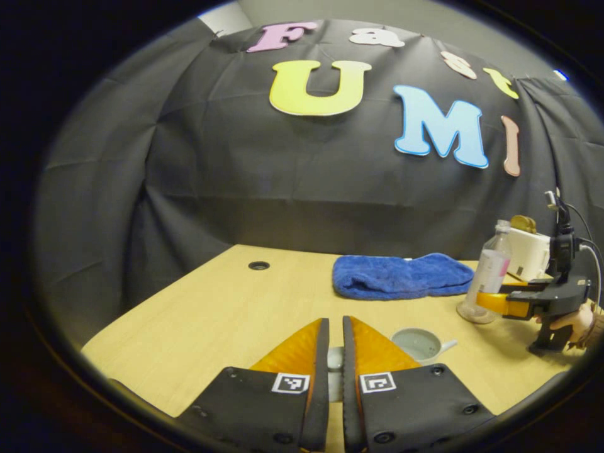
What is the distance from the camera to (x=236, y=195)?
63.0 cm

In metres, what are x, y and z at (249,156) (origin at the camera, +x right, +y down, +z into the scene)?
(-0.175, -0.254, 0.600)

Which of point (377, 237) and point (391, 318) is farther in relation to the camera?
point (377, 237)

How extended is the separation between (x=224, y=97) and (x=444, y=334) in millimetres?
970

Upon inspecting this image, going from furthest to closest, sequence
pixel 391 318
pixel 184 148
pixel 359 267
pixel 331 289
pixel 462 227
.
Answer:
1. pixel 184 148
2. pixel 462 227
3. pixel 359 267
4. pixel 331 289
5. pixel 391 318

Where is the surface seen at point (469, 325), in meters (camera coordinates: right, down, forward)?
(0.297, 0.209, 0.228)

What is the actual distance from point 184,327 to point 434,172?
0.79 metres

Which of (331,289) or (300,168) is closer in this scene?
(331,289)

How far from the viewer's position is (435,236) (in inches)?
22.70

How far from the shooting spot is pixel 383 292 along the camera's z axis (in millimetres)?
378

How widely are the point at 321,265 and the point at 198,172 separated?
1.783ft

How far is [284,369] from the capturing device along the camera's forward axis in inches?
2.81

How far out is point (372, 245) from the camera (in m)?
0.62

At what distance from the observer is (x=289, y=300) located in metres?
0.37

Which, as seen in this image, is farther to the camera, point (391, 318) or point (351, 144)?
point (351, 144)

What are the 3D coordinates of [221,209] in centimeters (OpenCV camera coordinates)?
(-27.6, -6.7, 65.0)

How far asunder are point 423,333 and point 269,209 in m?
0.56

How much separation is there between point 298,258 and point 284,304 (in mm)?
264

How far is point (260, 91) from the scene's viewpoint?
1.803 feet

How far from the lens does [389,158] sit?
55.8cm

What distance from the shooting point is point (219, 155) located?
601mm

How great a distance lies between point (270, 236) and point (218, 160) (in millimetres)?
347

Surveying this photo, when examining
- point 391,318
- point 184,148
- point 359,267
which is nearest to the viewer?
point 391,318
